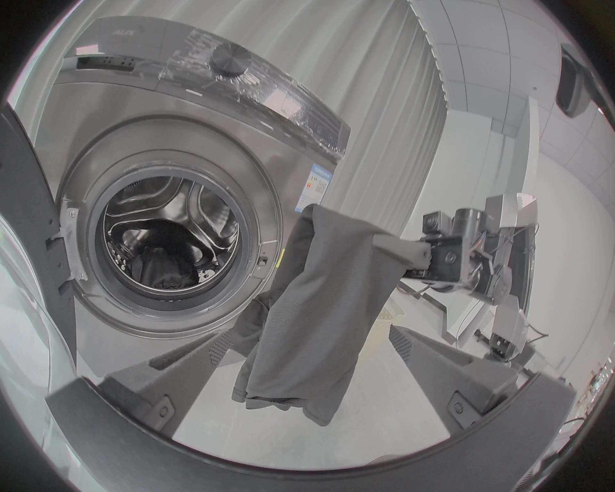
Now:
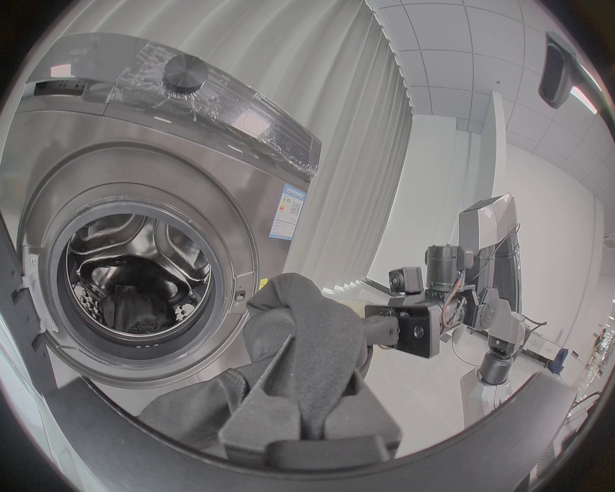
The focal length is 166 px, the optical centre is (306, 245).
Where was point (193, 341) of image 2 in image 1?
[214, 298]
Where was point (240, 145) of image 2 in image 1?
[275, 124]
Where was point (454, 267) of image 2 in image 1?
moved
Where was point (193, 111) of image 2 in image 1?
[238, 93]
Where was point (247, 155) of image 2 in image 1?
[280, 133]
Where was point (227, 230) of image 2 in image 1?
[258, 199]
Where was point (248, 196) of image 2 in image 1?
[279, 170]
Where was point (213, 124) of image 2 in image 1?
[254, 106]
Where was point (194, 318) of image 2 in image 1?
[216, 279]
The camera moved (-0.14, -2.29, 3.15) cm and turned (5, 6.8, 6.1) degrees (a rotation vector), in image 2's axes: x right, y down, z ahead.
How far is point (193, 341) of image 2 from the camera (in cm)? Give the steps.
In image 1: (214, 298)
Lens distortion: too large to triangulate
Estimated depth ≈ 27.1 cm
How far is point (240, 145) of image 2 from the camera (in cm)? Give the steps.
In image 1: (275, 124)
Lens distortion: too large to triangulate
Estimated depth ≈ 21.6 cm
